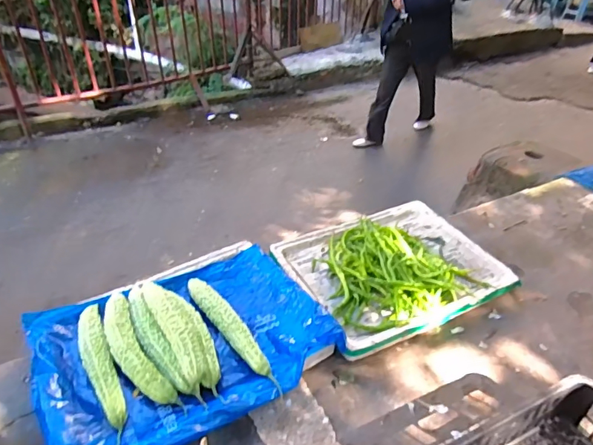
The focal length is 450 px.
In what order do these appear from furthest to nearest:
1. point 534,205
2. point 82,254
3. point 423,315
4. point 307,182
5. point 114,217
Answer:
1. point 307,182
2. point 114,217
3. point 82,254
4. point 534,205
5. point 423,315

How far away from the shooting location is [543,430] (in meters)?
0.94

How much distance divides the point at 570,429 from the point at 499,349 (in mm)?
224

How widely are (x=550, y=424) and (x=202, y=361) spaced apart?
751mm

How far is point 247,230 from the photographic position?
247.7 centimetres

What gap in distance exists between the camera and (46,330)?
102.0 centimetres

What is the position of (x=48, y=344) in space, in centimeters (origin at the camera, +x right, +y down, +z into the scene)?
(-55.1, 27.2, 99.5)

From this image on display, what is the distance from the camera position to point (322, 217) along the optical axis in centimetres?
260.7

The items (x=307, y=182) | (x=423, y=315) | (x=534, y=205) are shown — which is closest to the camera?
(x=423, y=315)

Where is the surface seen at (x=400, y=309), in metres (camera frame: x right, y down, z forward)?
(0.264, 0.220, 1.136)

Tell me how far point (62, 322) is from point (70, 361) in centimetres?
10.6

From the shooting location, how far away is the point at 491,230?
5.002ft

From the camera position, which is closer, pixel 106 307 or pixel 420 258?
pixel 106 307

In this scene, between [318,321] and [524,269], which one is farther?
[524,269]

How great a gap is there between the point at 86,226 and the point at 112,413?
5.980 feet

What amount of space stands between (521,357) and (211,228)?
1726mm

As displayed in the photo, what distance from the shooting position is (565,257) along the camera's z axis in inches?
55.44

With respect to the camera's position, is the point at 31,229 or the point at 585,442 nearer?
the point at 585,442

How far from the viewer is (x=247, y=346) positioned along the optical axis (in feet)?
3.23

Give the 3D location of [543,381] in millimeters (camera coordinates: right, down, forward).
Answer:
(572, 368, 1039)

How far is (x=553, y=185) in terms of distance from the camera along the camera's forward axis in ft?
5.69

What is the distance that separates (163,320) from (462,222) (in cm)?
107.0

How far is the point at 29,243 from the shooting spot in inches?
88.21
